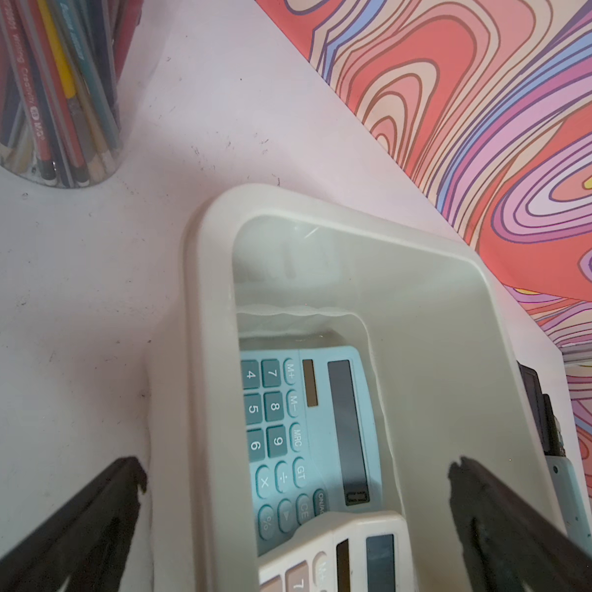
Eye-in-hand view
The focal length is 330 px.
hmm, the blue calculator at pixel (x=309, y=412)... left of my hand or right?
Right!
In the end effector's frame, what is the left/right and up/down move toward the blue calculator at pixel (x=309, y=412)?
1.1 centimetres to the right, then 8.4 centimetres down.
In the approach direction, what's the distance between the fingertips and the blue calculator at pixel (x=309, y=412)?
Approx. 10.5 centimetres.
